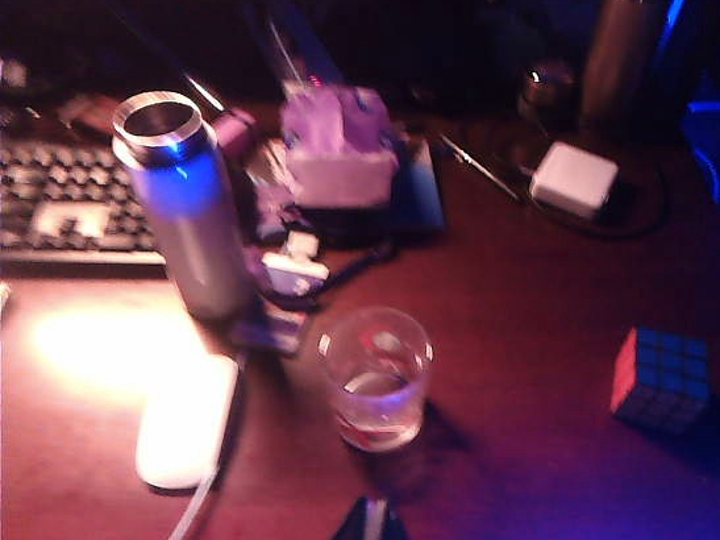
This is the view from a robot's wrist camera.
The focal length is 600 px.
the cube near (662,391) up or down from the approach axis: down
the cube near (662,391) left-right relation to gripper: right
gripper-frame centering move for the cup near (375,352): left 0.041m, then down 0.221m
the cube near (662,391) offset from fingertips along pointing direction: 0.295m
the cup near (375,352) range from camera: 0.494m
